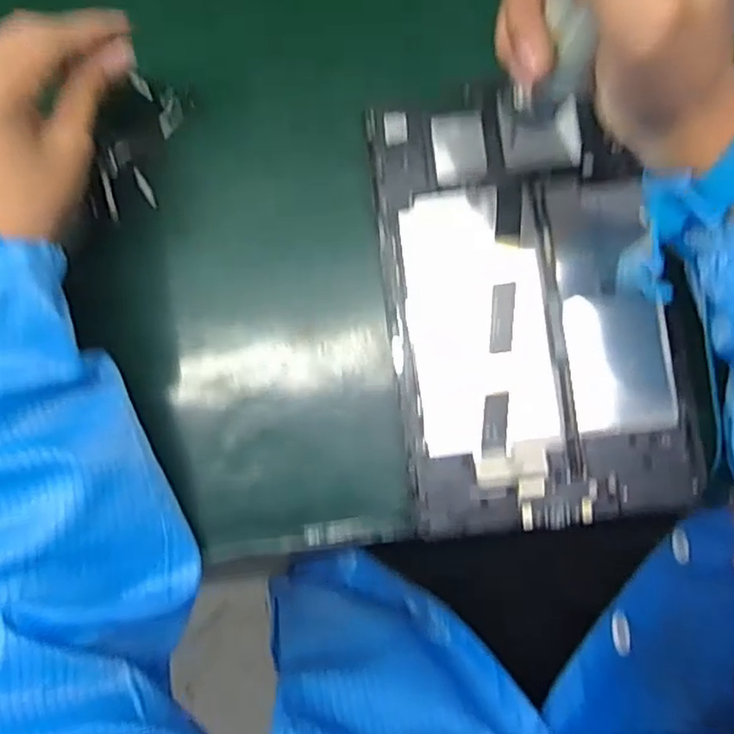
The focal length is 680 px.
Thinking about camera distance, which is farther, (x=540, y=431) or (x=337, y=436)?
(x=337, y=436)

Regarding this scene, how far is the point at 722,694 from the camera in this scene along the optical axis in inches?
17.96

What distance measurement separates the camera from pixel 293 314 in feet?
1.64

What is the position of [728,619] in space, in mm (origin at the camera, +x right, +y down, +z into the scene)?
(279, 195, 518)

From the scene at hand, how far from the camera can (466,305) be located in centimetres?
37.5

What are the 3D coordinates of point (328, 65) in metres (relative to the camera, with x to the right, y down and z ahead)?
(-0.027, -0.209, 0.474)

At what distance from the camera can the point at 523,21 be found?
244mm

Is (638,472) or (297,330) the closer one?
(638,472)

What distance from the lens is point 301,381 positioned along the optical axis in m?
0.41

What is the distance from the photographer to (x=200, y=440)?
16.00 inches

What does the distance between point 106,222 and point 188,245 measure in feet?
0.18

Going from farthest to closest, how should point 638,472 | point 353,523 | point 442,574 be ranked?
point 442,574
point 353,523
point 638,472

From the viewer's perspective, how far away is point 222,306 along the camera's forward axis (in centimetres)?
47.6

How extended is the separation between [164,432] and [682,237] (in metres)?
0.32

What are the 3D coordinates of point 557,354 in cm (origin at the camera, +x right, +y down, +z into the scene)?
(10.1, -0.7, 35.8)

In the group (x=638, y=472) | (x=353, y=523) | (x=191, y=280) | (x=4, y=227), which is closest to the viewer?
(x=4, y=227)

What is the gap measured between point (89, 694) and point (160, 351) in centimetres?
20.5

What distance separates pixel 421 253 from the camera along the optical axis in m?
0.38

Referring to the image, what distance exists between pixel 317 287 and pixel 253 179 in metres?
0.09

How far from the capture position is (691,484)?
35.1 centimetres

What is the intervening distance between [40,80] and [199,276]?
16.7cm

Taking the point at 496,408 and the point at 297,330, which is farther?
the point at 297,330

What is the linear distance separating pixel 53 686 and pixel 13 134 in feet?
0.87
